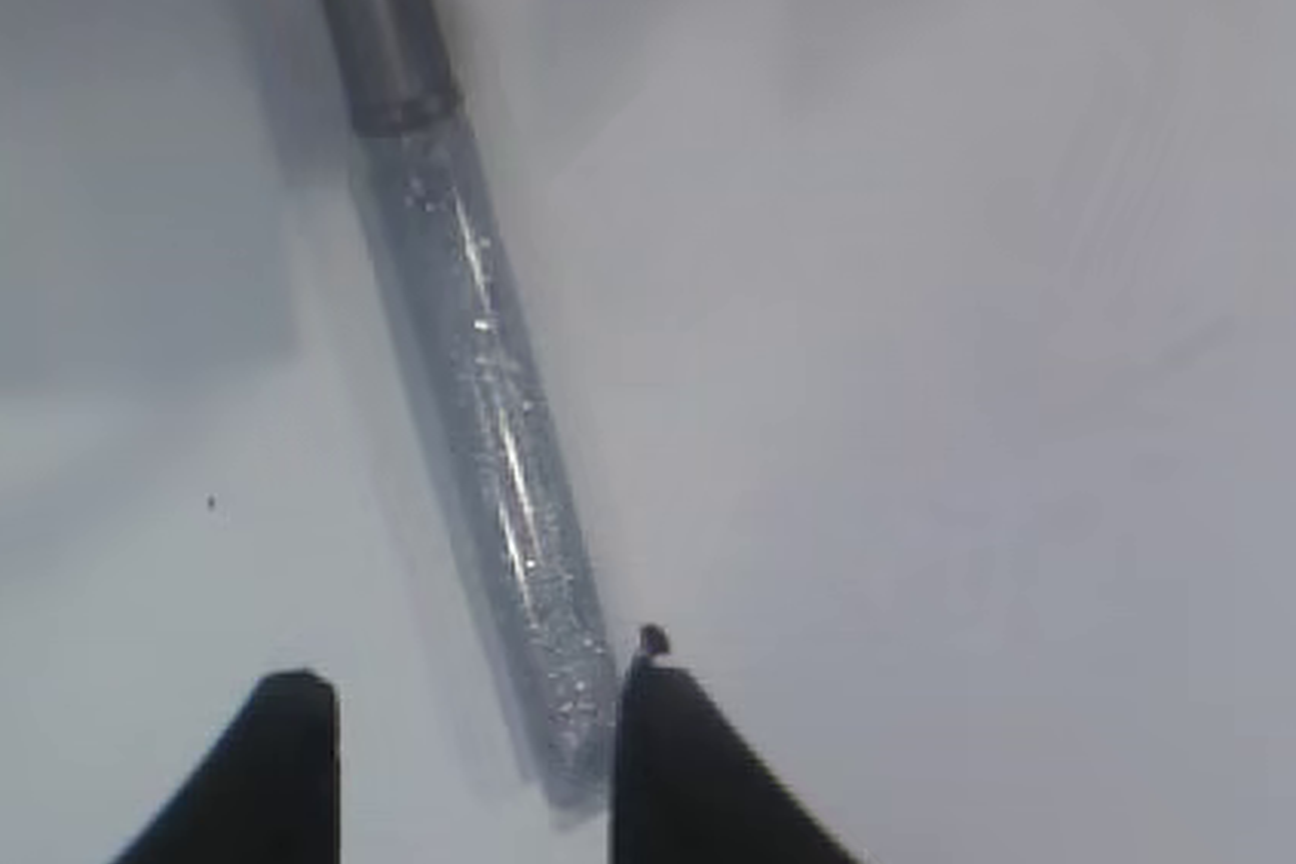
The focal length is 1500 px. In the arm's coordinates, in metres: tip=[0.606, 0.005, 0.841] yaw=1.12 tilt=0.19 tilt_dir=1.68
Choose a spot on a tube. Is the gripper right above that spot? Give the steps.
Tube: pixel (442, 329)
Where the gripper would land: (378, 478)
Offset right in the picture: about 0.007 m
Offset up in the picture: about 0.019 m
Picture right, in the arm's axes = (cos(yaw), sin(yaw)) = (cos(1.12), sin(1.12)) = (0.436, 0.900)
Picture up, in the arm's axes = (-sin(yaw), cos(yaw)) = (-0.900, 0.436)
Move = offset right * picture right + offset up * picture up = 0.007 * (0.436, 0.900) + 0.019 * (-0.900, 0.436) = (-0.014, 0.015) m
Goal = tip + move = (0.606, 0.005) + (-0.014, 0.015) = (0.592, 0.020) m
Length of the move = sqrt((-0.014)^2 + 0.015^2) = 0.021 m
Lined up (within 0.02 m)? 0.021 >= 0.02, so no
